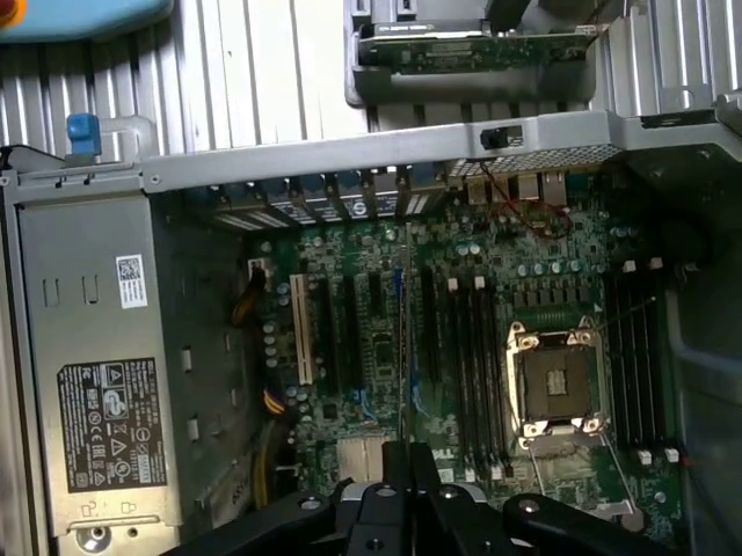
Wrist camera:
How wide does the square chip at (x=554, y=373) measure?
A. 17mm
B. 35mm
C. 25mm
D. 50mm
D.
